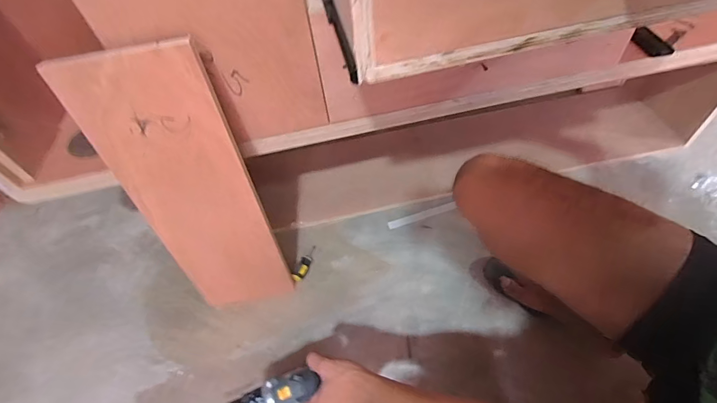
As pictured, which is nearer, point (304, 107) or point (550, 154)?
point (304, 107)

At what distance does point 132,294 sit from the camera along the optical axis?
90.8cm

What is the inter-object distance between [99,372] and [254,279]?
14.42 inches

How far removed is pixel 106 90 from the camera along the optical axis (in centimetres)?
51.2

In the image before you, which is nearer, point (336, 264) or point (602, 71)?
point (602, 71)

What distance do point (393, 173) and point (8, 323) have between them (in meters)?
1.015

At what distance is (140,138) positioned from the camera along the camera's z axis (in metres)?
0.570

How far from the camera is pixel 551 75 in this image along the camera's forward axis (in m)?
0.723

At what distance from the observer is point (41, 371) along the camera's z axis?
80.3 cm

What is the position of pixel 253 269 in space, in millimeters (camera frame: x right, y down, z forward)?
(-231, 150, 814)

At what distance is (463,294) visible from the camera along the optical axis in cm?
82.9

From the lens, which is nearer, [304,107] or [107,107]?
[107,107]

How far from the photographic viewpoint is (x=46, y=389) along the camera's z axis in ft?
2.548

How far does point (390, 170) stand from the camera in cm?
100.9

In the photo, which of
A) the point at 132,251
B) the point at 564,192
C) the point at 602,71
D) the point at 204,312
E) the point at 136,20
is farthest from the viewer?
the point at 132,251

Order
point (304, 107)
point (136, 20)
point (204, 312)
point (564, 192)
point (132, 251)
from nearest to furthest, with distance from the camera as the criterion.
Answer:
point (564, 192) < point (136, 20) < point (304, 107) < point (204, 312) < point (132, 251)

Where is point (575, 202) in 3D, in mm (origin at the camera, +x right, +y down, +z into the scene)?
(259, 1, 439)

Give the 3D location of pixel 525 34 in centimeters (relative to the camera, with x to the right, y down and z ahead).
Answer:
(17.2, -17.2, 38.0)

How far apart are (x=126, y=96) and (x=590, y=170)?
1.082 metres

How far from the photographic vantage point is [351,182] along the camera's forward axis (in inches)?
39.72

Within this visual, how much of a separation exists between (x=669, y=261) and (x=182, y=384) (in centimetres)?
85.8

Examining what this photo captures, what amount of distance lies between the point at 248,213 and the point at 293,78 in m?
0.262

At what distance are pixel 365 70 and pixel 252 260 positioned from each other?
547mm
